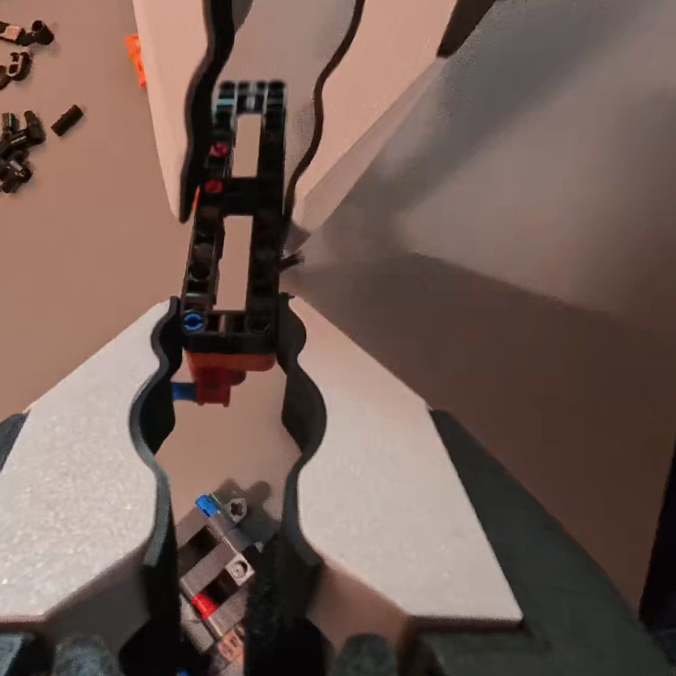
[request] Is the spot at x=592, y=447 more remote from the camera than the spot at x=171, y=361?
1: Yes
2: No
[reply] 1: Yes
[request] Is the spot at x=526, y=366 or the red block at x=224, y=374 the nearer one?
1: the red block at x=224, y=374
2: the spot at x=526, y=366
[reply] 1: the red block at x=224, y=374
[request] For this image, is the spot at x=604, y=344 less than 10 cm away from the camera?
1: Yes
2: No
[reply] 2: No
